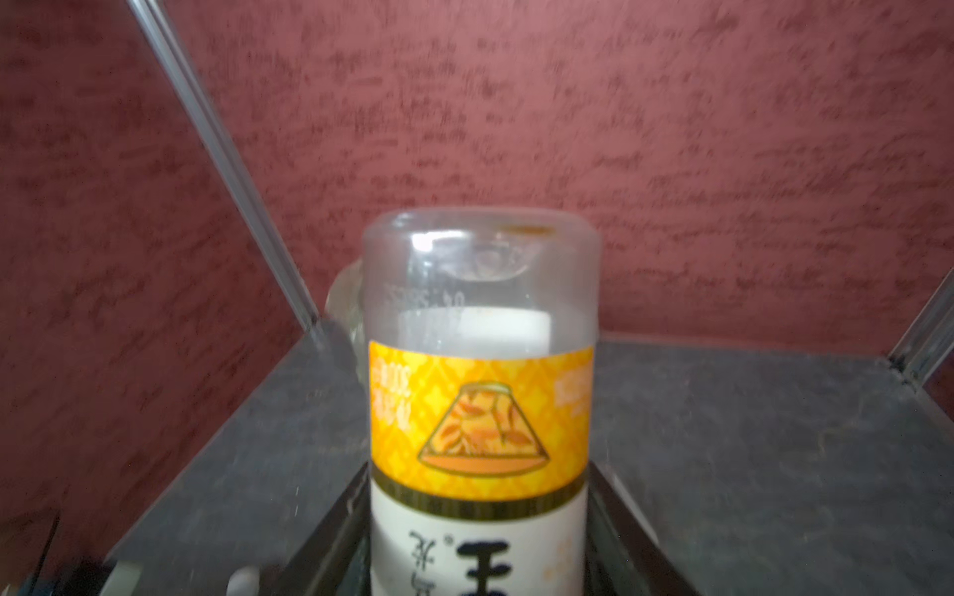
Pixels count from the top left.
Q1. Compute the real length of the yellow label located at (478, 427). Use centimeters.
A1. Around 4.5 cm

Q2. Checking: how far is the bottle located at (495, 507) from my camera right now? Use centimeters.
A2. Around 5.9 cm

Q3. Is the yellow label located at (478, 427) more than 4.4 cm wide, edge to edge?
A3. No

Q4. What is the distance between the camera and the yellow label located at (478, 427)? Use centimeters.
A4. Around 5.9 cm

